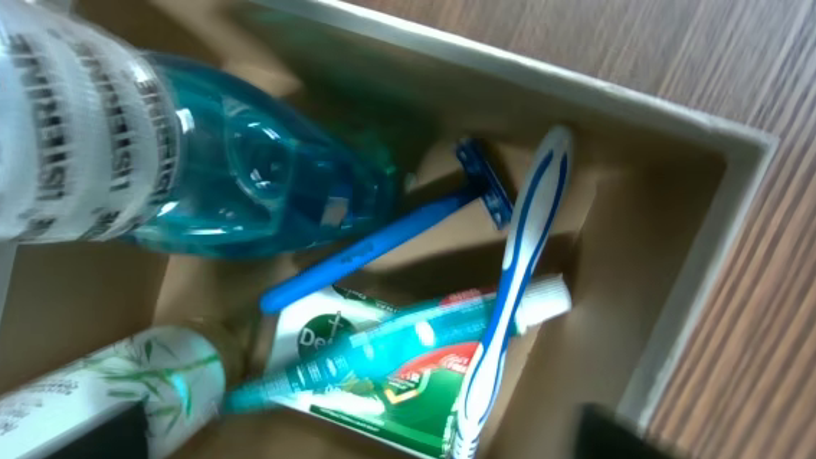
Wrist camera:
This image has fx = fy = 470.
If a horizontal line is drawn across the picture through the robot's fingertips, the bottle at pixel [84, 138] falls above it.
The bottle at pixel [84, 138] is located 70 mm from the end effector's fingertips.
